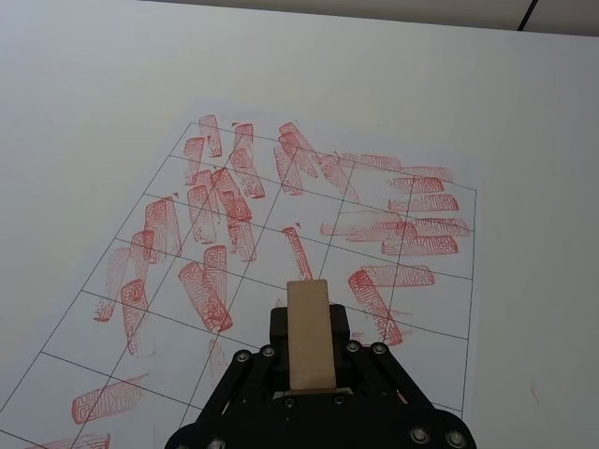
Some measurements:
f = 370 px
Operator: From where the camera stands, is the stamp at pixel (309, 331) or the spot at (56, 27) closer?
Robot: Between the stamp at pixel (309, 331) and the spot at (56, 27), the one that comes first in depth is the stamp at pixel (309, 331).
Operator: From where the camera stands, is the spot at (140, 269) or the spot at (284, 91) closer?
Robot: Between the spot at (140, 269) and the spot at (284, 91), the one that comes first in depth is the spot at (140, 269).
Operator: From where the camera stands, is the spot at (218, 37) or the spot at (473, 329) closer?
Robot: Between the spot at (218, 37) and the spot at (473, 329), the one that comes first in depth is the spot at (473, 329).
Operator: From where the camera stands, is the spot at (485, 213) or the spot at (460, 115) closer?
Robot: Between the spot at (485, 213) and the spot at (460, 115), the one that comes first in depth is the spot at (485, 213).
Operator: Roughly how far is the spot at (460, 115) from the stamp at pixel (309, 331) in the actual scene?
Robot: The real-world distance between the spot at (460, 115) and the stamp at pixel (309, 331) is approximately 7.6 inches.
